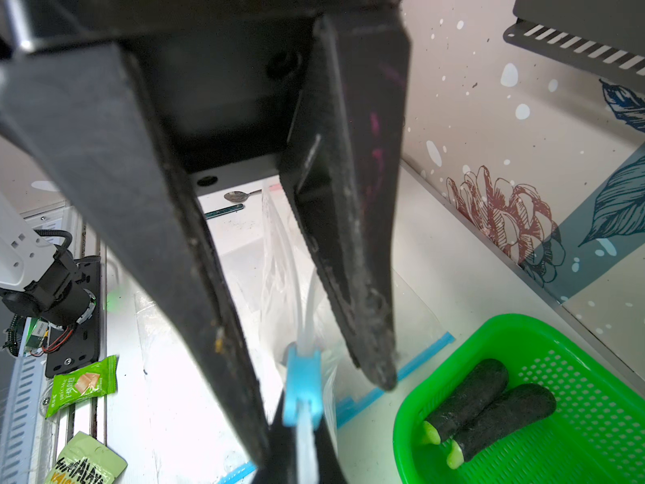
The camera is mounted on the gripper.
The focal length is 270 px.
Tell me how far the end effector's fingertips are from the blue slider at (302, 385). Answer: about 0.8 inches
